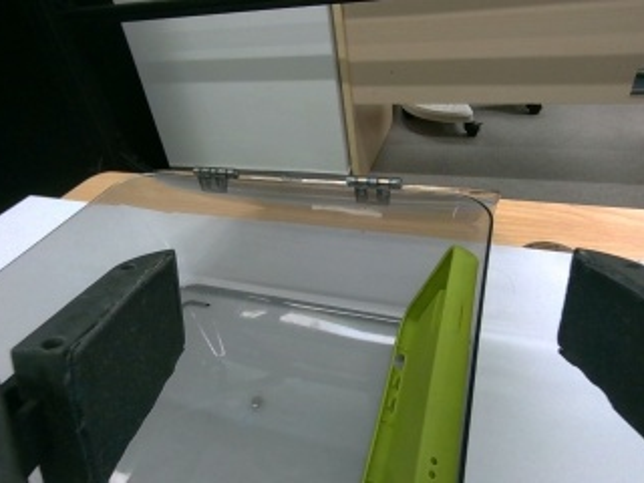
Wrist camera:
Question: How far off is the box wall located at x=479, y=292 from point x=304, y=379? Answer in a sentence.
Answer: A string stretched from point x=304, y=379 to the box wall located at x=479, y=292 would measure 13.2cm.

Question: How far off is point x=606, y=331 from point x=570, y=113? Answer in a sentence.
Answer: A string stretched from point x=570, y=113 to point x=606, y=331 would measure 210.9cm.

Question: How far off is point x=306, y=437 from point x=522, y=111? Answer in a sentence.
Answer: A string stretched from point x=522, y=111 to point x=306, y=437 would measure 202.8cm.

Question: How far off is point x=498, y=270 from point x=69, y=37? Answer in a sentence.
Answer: A string stretched from point x=69, y=37 to point x=498, y=270 would measure 143.7cm.

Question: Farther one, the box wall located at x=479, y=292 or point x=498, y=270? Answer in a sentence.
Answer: Out of the box wall located at x=479, y=292 and point x=498, y=270, the one further from the camera is point x=498, y=270.

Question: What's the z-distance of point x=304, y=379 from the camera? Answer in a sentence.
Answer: Looking through the camera, point x=304, y=379 is about 26.1cm away.

